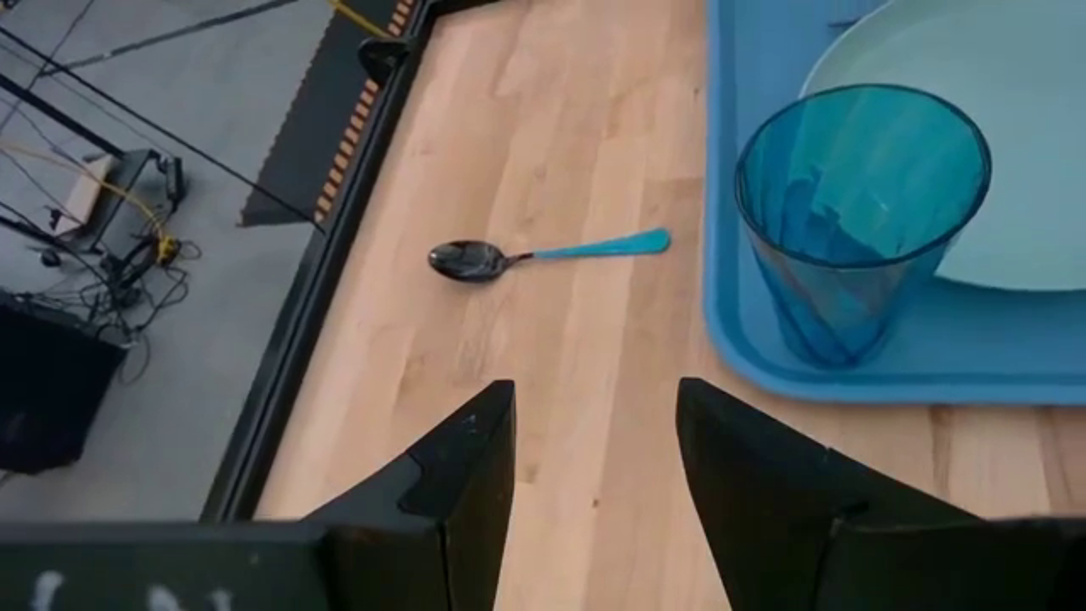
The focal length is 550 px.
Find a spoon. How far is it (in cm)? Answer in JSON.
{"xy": [465, 260], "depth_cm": 46.3}
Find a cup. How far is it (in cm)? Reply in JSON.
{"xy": [866, 163], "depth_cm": 26.0}
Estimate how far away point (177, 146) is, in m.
2.550
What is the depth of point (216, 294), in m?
1.974
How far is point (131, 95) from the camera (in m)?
2.953
